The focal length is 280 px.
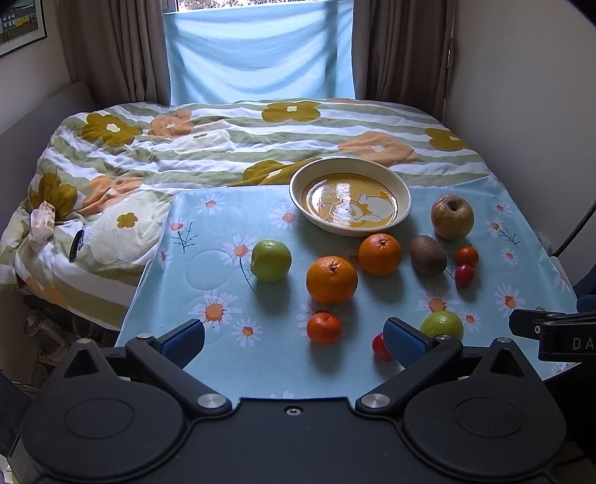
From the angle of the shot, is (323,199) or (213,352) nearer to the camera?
(213,352)

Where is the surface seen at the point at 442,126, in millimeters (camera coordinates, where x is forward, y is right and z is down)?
(1123, 742, -656)

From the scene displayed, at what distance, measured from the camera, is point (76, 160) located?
0.846 m

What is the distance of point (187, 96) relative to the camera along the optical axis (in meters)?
1.450

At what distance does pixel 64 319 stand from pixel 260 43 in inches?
66.32

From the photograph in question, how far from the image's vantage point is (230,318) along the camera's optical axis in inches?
12.91

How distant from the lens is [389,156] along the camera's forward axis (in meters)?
0.883

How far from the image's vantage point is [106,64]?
1.018 metres

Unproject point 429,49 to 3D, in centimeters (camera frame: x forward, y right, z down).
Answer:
(107.7, 75.6, -116.4)

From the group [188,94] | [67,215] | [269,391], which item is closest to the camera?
[269,391]

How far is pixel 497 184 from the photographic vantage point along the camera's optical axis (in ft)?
1.595

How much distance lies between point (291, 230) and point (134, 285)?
19.24 inches

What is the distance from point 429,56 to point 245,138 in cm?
116.6

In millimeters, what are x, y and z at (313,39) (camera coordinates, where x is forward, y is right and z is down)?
(1230, 115, -1258)

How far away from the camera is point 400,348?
12.0 cm

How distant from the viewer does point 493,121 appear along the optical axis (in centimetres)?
90.3

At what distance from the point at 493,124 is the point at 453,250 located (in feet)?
3.370

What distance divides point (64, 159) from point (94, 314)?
0.695 meters

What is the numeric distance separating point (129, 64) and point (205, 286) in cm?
156.5

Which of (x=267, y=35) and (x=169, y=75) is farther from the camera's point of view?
(x=169, y=75)

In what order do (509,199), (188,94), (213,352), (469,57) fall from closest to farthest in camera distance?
(213,352) < (509,199) < (469,57) < (188,94)

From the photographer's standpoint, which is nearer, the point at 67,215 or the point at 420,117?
the point at 67,215

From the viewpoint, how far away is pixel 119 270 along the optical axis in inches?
25.28
